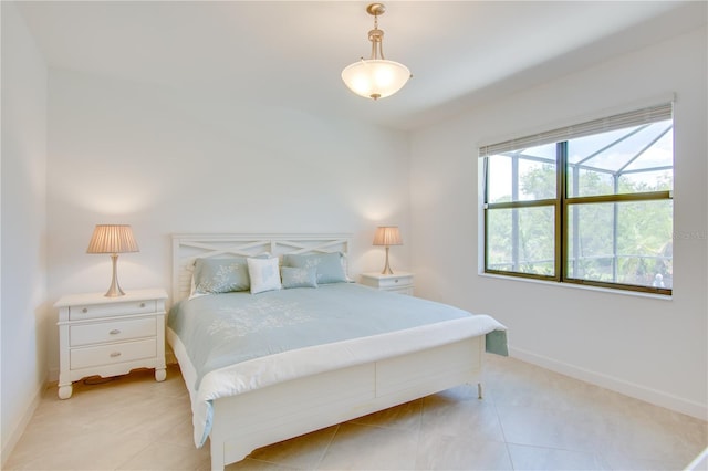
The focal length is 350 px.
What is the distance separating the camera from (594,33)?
7.86 feet

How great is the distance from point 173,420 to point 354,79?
242 cm

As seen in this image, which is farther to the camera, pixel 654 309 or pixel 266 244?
pixel 266 244

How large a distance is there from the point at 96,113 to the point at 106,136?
203 millimetres

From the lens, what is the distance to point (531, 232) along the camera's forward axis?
3.46 metres

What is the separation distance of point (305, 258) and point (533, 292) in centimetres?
225

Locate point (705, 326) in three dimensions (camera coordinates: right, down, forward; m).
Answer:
(2.29, 0.59, 2.30)

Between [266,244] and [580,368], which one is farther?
[266,244]

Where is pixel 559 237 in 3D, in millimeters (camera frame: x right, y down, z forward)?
(1854, 15, 3191)

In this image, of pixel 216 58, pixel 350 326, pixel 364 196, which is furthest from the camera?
pixel 364 196

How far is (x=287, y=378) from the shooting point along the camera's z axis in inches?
68.2

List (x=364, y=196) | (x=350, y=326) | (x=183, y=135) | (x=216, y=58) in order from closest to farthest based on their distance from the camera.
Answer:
1. (x=350, y=326)
2. (x=216, y=58)
3. (x=183, y=135)
4. (x=364, y=196)

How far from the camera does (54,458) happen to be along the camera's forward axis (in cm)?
189

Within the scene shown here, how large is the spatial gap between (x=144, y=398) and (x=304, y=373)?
159cm

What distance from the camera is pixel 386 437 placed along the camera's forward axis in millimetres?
2092

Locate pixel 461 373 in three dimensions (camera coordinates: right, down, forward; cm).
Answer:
(74, 95, 243)

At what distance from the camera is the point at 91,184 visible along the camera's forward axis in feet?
9.93

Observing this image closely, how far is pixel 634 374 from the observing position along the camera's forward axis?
8.58 feet

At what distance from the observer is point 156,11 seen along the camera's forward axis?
2.16 metres

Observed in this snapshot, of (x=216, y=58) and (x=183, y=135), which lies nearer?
(x=216, y=58)

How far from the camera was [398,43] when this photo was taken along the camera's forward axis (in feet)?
8.25

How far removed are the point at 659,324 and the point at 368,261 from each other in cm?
283

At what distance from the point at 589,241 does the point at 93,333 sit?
402 cm
